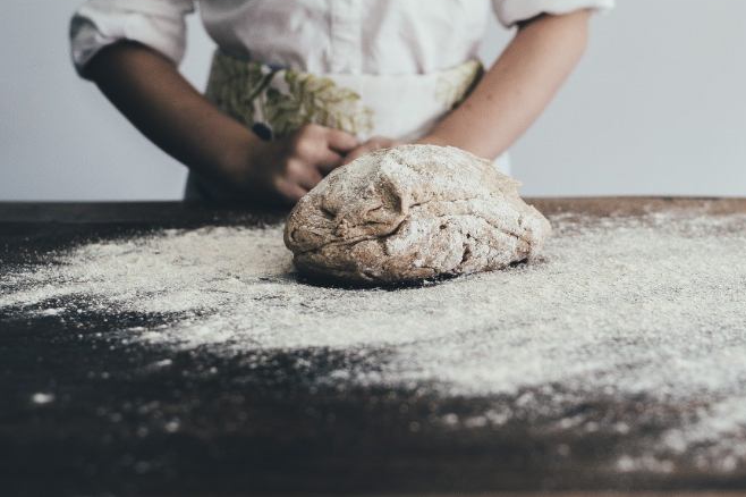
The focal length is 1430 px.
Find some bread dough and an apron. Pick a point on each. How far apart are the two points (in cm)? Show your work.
Bread dough: pixel (412, 218), depth ≈ 125.8 cm
Apron: pixel (330, 104), depth ≈ 163.1 cm
Offset across the image ≈ 15.4 cm
Depth offset = 163.1 − 125.8 = 37.3 cm
Total distance = √(offset across the image² + depth offset²) = √(15.4² + 37.3²) = 40.4 cm
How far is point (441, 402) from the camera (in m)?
1.03
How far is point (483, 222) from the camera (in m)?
1.28
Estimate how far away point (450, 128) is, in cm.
157.5
